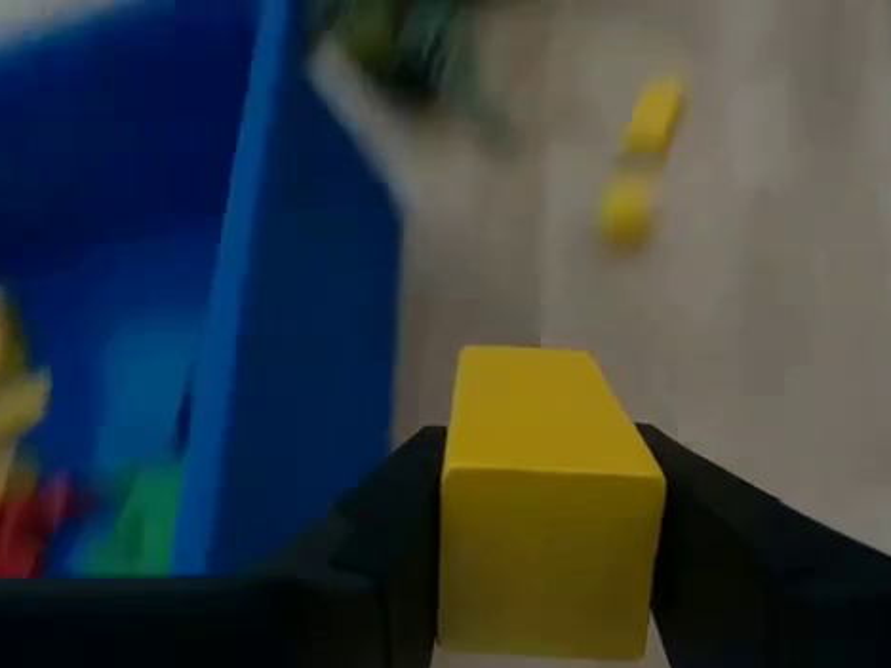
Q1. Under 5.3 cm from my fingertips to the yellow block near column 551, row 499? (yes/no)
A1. Yes

